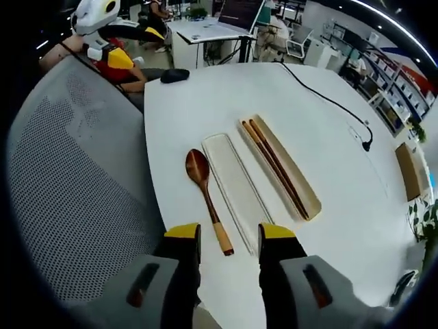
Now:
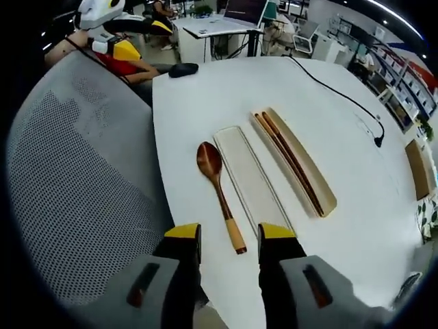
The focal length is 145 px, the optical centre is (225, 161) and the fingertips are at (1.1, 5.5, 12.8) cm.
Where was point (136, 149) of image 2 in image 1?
[127, 155]
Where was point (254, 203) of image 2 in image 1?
[240, 207]
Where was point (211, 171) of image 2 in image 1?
[199, 177]
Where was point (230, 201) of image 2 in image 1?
[217, 205]
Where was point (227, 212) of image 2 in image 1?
[214, 216]
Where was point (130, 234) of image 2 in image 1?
[121, 237]
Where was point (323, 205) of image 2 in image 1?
[307, 209]
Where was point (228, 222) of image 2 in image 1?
[216, 225]
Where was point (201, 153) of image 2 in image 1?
[190, 160]
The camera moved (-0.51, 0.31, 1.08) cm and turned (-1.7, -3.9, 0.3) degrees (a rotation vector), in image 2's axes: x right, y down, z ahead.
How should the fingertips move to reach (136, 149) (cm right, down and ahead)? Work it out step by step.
Match in image 1: (127, 155)
Lens distortion: too large to triangulate
Depth ≈ 23.4 cm
Right of the camera ≈ -16.6 cm
Down from the camera ≈ -2.2 cm
From the fingertips = (right, down, depth) - fingertips = (-16.6, -2.2, 23.4) - (1.1, 5.5, 12.8) = (-17.7, -7.7, 10.6) cm
Is that point where the fingertips would close? no
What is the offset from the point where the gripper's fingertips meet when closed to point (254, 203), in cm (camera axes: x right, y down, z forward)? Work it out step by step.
Match in image 1: (240, 207)
Lens distortion: small
Corrected for the turn = (240, 207) rotated by (1.7, 3.9, -0.3) degrees = (250, 203)
Parallax in x = 250 - 254 = -4 px, too small to triangulate
Depth ≈ 21.4 cm
Right of the camera ≈ 4.5 cm
Down from the camera ≈ 6.4 cm
From the fingertips = (right, down, depth) - fingertips = (4.5, 6.4, 21.4) - (1.1, 5.5, 12.8) = (3.4, 0.9, 8.6) cm
Is that point where the fingertips would close? no
